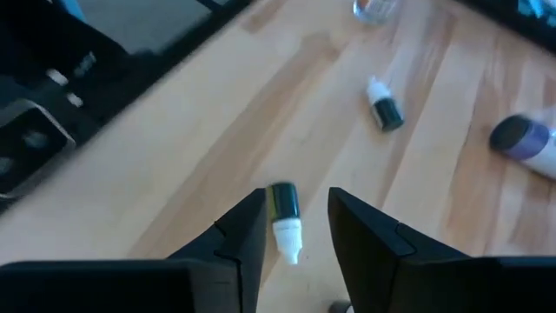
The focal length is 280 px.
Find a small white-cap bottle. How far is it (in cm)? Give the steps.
Location: (282, 203)
Opposite edges: (279, 182), (291, 263)
Size in pixels = √((291 - 279)² + (263 - 182)²) = 82 px
True size ≈ 4.7 cm
Distance = focal length · true size / size in pixels = 280 · 4.7 / 82 = 16.0 cm
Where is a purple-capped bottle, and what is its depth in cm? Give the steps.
Location: (522, 138)
Opposite edges: (520, 162), (540, 122)
Size in pixels = √((540 - 520)² + (162 - 122)²) = 45 px
True size ≈ 3.5 cm
Distance = focal length · true size / size in pixels = 280 · 3.5 / 45 = 21.8 cm
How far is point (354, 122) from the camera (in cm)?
23.1
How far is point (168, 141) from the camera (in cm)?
19.0
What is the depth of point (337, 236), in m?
0.094
